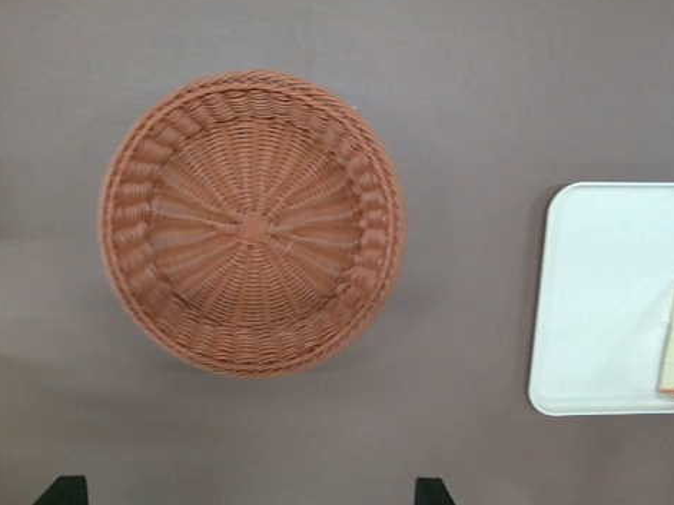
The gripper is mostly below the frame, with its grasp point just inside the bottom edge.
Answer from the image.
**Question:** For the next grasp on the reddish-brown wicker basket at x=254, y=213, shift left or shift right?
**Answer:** left

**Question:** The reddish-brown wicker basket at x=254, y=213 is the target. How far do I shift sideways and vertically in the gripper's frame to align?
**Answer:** left by 30 mm; up by 80 mm

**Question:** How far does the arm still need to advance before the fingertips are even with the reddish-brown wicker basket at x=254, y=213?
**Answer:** 425 mm

